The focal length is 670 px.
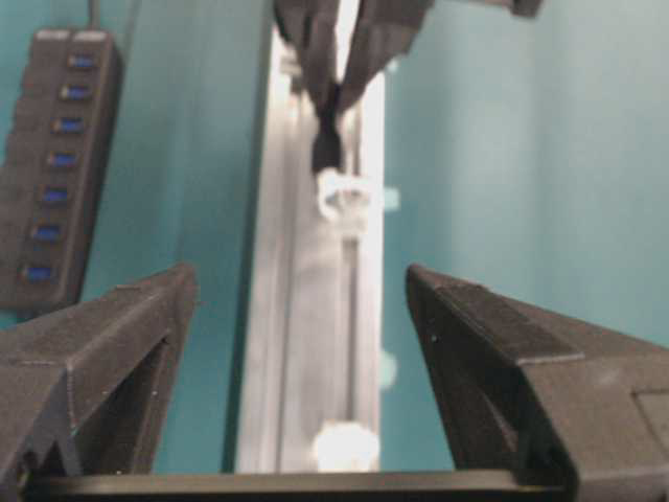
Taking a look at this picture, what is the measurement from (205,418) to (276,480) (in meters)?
0.242

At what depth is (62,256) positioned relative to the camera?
32.2 centimetres

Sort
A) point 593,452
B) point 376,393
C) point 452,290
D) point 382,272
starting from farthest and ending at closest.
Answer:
point 382,272, point 376,393, point 452,290, point 593,452

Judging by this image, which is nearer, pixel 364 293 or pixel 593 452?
pixel 593 452

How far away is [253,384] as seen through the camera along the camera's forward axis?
0.947ft

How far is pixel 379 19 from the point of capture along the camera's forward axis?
0.774 feet

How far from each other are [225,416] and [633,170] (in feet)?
0.819

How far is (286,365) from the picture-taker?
29.3 centimetres

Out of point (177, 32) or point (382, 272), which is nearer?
point (382, 272)

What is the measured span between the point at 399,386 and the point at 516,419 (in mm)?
231

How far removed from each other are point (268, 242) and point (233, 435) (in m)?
0.091

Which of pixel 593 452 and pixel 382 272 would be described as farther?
pixel 382 272

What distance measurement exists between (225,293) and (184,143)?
0.296 feet

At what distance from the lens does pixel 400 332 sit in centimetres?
32.3

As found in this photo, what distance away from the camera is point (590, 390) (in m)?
0.080

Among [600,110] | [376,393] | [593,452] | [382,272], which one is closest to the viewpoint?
[593,452]

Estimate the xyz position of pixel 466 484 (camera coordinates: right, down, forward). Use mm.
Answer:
(16, 26, 73)

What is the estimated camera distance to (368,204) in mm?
318

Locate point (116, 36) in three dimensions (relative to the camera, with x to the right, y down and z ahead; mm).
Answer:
(-121, -125, 392)

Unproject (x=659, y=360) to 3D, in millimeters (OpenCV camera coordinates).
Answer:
(43, 14, 85)

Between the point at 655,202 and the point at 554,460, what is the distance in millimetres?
318

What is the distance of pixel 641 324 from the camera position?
325mm

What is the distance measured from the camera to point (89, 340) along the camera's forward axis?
0.314 ft
